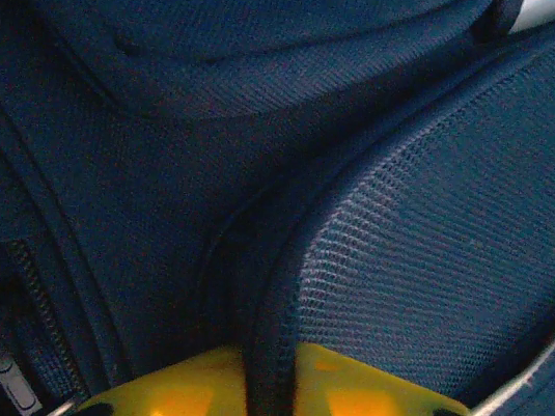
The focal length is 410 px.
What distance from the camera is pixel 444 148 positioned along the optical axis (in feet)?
0.342

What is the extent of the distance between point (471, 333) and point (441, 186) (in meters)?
0.055

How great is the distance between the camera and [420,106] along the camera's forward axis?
0.105 metres

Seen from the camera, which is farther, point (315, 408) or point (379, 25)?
point (379, 25)

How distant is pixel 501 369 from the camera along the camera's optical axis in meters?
0.143

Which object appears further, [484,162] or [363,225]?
[484,162]

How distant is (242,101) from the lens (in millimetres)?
87

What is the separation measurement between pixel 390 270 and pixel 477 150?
0.143ft

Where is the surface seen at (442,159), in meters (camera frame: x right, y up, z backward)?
(0.042, 0.012, -0.105)

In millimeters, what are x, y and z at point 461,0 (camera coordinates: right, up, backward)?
(52, 59, -116)

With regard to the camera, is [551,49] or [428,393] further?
[551,49]

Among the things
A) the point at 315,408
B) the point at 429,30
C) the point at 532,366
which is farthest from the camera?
the point at 532,366

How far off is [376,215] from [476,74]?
55 millimetres

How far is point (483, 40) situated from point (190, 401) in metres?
0.136

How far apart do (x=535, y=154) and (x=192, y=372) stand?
4.88 inches

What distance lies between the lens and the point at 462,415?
62 mm

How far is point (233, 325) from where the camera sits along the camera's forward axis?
8.6cm

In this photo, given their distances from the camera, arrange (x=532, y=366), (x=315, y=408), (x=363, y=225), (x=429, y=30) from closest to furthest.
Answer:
(x=315, y=408), (x=363, y=225), (x=429, y=30), (x=532, y=366)

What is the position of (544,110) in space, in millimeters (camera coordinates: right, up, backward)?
(84, 31, -128)

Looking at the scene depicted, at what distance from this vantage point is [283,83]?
0.296 feet

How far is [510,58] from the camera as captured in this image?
11.9 centimetres

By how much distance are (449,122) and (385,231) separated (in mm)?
33

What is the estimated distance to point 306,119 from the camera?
0.100 m
